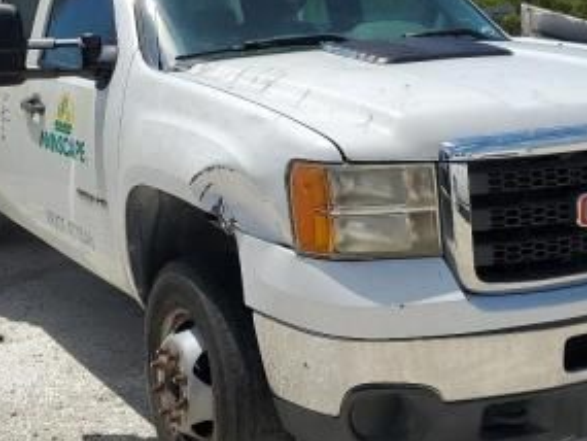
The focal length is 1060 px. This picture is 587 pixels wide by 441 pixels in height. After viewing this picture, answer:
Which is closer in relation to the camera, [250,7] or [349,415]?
[349,415]

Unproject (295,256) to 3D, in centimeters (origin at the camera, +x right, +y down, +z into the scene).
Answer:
(1, 10, 305)

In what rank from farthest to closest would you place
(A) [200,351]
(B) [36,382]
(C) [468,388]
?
(B) [36,382] > (A) [200,351] > (C) [468,388]

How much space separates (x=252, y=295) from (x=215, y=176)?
1.44 feet

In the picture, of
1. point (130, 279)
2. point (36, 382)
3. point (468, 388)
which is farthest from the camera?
point (36, 382)

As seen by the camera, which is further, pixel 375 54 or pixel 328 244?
pixel 375 54

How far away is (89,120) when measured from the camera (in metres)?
4.50

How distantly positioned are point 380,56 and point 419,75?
277 millimetres

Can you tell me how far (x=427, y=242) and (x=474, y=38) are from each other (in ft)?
5.77

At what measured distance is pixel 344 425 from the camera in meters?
3.10

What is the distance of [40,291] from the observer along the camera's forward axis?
6.62 meters

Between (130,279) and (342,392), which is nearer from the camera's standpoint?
(342,392)

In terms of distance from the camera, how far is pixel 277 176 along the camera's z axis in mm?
3102

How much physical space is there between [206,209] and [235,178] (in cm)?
19

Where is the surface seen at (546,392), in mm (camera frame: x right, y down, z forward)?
(721, 489, 3051)

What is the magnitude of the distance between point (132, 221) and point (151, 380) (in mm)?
642

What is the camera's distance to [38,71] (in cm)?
461

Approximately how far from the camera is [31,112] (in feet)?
17.2

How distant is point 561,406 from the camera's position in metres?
3.10

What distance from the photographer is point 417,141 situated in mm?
2991

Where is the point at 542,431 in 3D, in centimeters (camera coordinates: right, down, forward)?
(73, 61, 313)

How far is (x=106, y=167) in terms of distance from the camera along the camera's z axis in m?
4.34

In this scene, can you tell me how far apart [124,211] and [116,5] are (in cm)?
93
